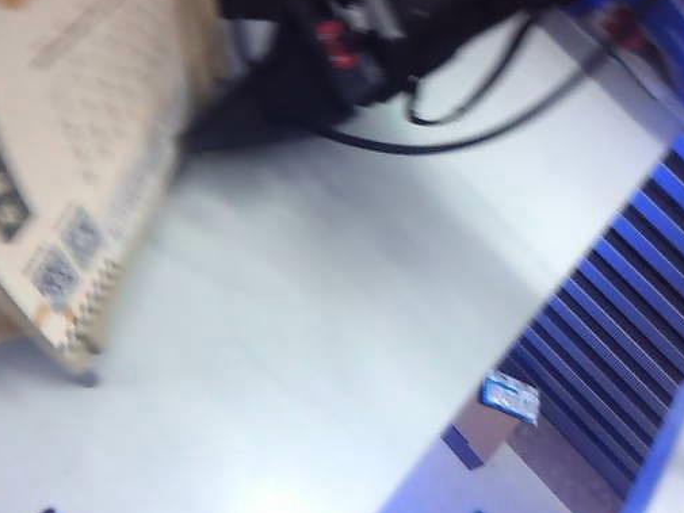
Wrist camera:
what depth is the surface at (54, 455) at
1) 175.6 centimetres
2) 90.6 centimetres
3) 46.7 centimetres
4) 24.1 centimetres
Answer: 4
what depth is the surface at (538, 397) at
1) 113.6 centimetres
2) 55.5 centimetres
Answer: 1
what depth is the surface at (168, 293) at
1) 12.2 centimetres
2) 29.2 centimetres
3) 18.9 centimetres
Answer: 2
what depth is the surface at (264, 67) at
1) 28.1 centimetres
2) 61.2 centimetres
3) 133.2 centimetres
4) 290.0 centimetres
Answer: 1
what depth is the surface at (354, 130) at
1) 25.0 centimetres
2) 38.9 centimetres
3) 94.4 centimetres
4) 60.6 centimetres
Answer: 2
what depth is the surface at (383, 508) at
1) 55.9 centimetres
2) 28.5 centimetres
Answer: 2
